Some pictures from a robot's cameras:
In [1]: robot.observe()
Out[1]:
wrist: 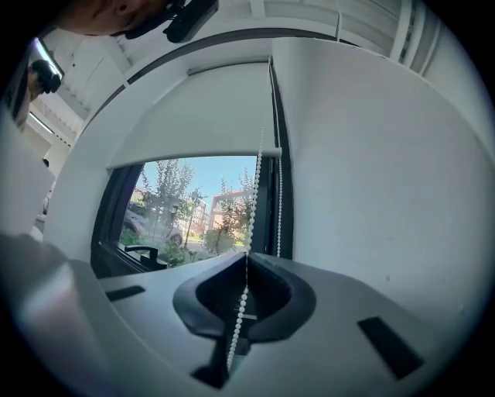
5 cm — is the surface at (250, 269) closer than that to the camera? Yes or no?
No.
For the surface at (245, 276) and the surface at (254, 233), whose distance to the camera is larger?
surface at (254, 233)
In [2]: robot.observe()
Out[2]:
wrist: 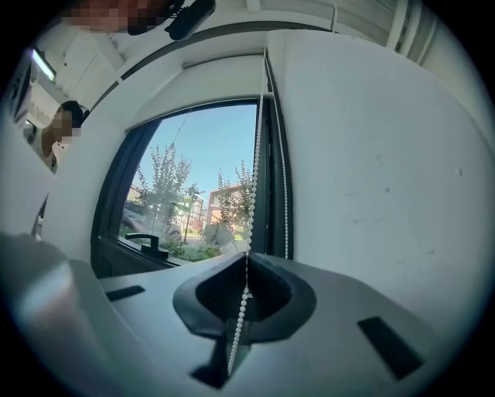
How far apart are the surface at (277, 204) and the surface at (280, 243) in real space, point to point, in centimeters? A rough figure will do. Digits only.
7
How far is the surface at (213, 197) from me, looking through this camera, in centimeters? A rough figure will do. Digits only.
34
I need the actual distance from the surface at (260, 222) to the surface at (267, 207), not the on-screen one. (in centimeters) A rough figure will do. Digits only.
4
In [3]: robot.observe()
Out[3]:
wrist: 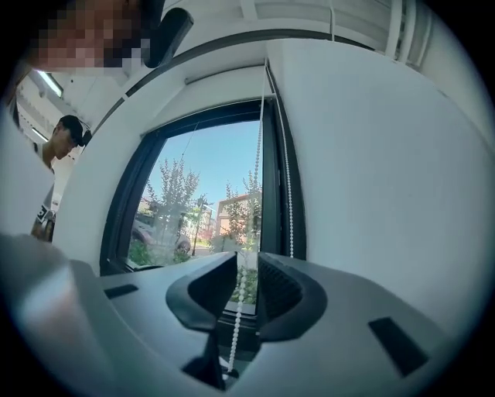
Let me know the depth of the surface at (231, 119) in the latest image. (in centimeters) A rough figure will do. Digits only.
46
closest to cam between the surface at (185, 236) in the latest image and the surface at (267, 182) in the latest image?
surface at (267, 182) in the latest image
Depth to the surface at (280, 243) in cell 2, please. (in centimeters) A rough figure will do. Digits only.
20
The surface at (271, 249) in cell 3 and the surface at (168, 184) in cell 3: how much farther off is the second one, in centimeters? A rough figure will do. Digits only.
20
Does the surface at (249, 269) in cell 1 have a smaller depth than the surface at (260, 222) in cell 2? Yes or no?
Yes.
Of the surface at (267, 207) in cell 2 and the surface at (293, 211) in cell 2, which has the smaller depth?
surface at (293, 211) in cell 2
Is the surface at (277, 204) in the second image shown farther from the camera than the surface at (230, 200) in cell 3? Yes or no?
No.
